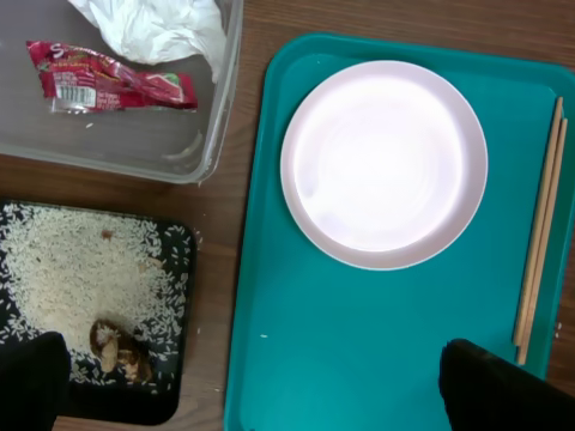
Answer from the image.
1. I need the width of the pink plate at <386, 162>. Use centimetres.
19.0 cm
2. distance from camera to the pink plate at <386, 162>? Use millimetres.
366 mm
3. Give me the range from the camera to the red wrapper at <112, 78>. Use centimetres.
32.6 cm
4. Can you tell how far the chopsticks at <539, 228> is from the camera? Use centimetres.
37.2 cm
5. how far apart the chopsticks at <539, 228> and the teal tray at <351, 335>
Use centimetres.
20.9 cm
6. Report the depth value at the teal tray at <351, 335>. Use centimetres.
38.0 cm
